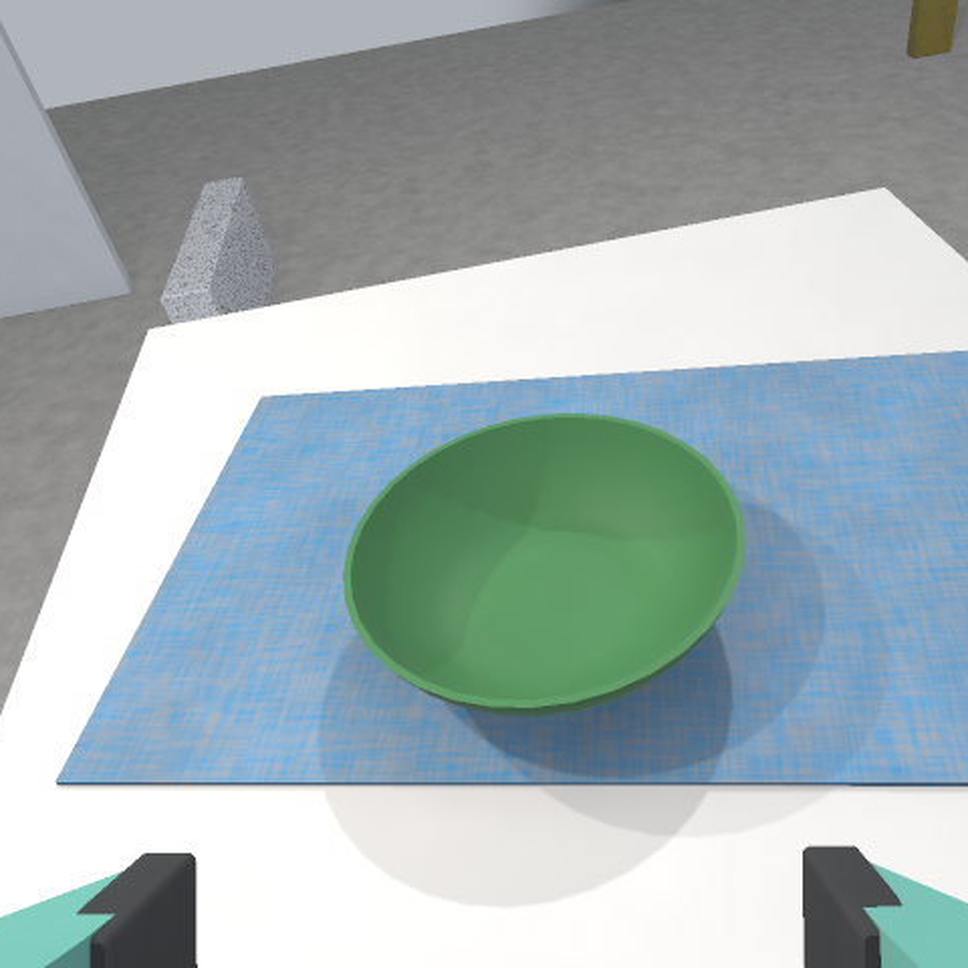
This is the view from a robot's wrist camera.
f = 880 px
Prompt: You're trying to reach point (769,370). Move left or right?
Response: right

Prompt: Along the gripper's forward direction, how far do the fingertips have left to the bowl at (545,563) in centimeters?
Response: 26.1

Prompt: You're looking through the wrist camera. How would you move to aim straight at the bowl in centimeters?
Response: right by 0.3 / up by 3.1

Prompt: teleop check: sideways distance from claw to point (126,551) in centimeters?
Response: left by 21.2

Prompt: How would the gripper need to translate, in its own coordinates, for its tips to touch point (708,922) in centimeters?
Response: right by 5.6 / down by 7.3 / forward by 14.6

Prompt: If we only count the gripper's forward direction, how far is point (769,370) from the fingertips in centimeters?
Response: 35.4

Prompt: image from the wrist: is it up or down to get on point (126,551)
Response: up

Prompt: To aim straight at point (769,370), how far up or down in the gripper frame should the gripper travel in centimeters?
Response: up by 13.1

